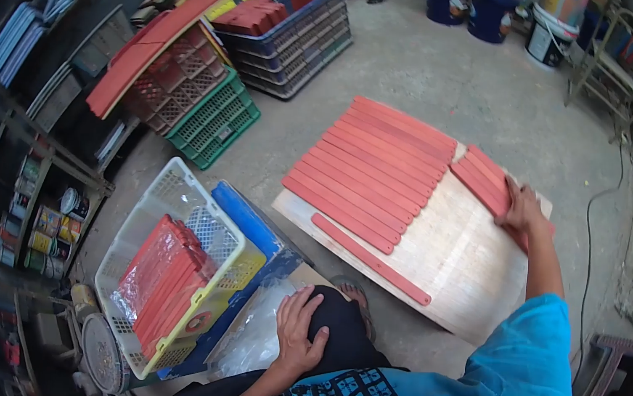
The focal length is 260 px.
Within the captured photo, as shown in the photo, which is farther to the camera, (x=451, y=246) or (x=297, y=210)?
(x=297, y=210)

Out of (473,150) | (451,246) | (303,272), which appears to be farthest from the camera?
(303,272)

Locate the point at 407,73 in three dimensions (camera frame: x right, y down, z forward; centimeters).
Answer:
(43.0, -61.4, 110.8)

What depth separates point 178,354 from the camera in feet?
1.623

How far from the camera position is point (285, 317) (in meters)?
0.379

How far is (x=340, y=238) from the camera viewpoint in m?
0.543

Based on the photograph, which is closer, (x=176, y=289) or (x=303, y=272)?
(x=176, y=289)

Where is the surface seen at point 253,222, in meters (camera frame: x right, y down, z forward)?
(-0.164, 0.061, 0.652)

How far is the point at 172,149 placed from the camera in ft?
4.670

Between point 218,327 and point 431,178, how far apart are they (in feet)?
2.130

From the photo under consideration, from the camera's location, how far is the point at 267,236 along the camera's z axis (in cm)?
62.7

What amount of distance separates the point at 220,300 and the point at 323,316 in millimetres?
285

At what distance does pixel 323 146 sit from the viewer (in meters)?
0.636

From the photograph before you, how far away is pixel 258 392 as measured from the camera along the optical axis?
0.321m

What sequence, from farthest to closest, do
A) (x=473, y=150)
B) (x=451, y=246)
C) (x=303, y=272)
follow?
(x=303, y=272), (x=473, y=150), (x=451, y=246)

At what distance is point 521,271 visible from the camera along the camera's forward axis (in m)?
0.426

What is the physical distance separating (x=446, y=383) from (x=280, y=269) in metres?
0.530

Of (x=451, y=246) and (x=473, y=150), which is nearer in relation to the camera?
(x=451, y=246)

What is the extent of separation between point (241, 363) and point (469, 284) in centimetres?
64.1

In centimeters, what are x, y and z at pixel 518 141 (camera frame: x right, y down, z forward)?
(85.7, -25.4, 84.0)

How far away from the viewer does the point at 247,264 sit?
0.595 m

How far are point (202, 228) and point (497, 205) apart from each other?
29.69 inches

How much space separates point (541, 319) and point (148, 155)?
1790 millimetres
